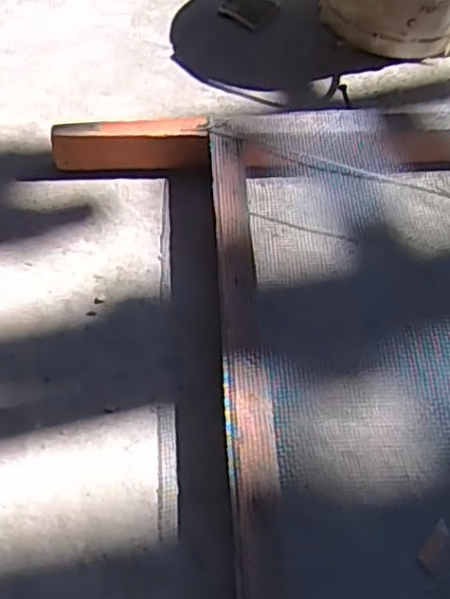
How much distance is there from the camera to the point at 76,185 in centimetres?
62.0

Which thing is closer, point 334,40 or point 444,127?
point 444,127

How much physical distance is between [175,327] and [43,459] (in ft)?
0.448

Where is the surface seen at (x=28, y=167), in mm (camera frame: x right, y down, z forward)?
(-180, -121, 626)

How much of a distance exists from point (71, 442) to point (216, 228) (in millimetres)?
192

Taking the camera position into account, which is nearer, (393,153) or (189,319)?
(189,319)

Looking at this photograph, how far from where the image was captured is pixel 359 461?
0.494 meters

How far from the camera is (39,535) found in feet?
1.523

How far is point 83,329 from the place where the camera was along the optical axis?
0.547 m

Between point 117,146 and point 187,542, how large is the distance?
332 millimetres

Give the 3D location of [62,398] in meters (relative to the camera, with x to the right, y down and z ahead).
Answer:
(-0.121, 0.074, 0.515)

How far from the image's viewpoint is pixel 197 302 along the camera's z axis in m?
0.542

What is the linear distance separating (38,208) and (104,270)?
0.092m

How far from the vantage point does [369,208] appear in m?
0.594

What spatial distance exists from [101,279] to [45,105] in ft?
0.711

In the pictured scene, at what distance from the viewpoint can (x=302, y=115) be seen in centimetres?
59.7

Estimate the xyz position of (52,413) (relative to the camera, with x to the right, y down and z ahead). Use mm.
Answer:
(-127, 83, 509)

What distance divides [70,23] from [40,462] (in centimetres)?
49.2

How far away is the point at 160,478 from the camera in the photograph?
1.598 feet

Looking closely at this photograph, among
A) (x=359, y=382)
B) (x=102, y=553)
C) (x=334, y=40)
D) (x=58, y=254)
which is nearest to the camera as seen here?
(x=102, y=553)

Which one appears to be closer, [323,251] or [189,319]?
[189,319]

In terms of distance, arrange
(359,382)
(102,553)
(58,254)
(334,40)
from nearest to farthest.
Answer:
(102,553) → (359,382) → (58,254) → (334,40)

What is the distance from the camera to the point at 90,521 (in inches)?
18.51
